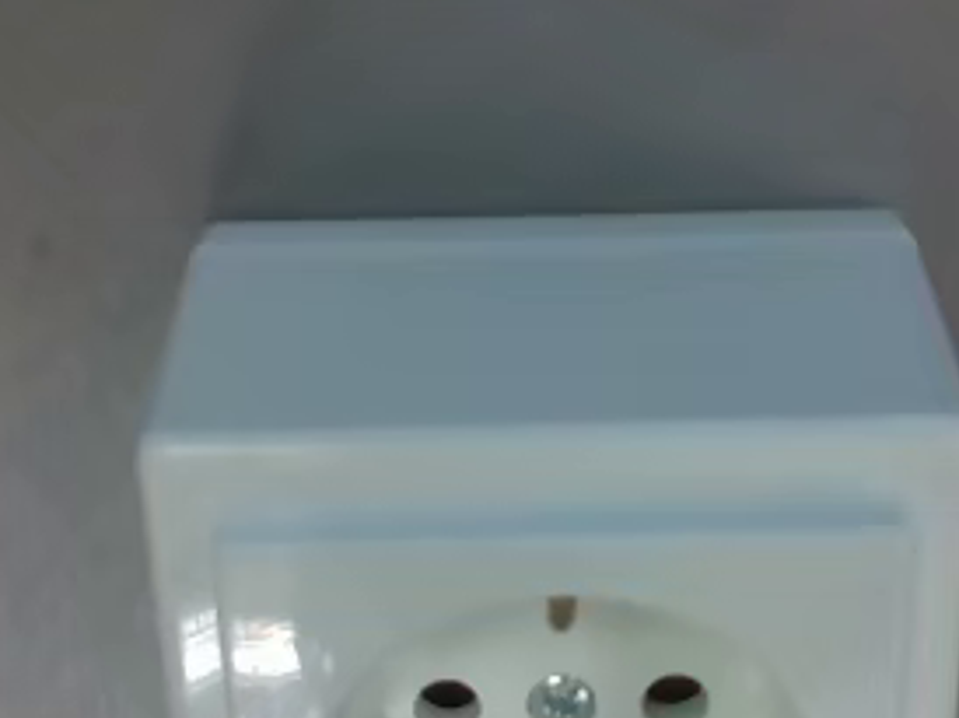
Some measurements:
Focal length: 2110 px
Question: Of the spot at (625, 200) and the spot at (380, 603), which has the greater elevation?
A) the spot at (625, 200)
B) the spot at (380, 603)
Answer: B) the spot at (380, 603)

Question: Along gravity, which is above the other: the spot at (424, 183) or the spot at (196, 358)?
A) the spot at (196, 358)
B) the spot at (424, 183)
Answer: A) the spot at (196, 358)

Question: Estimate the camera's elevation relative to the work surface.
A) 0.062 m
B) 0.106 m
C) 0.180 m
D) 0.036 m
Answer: C) 0.180 m

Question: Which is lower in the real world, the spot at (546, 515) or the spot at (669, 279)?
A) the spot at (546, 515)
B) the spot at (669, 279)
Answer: B) the spot at (669, 279)

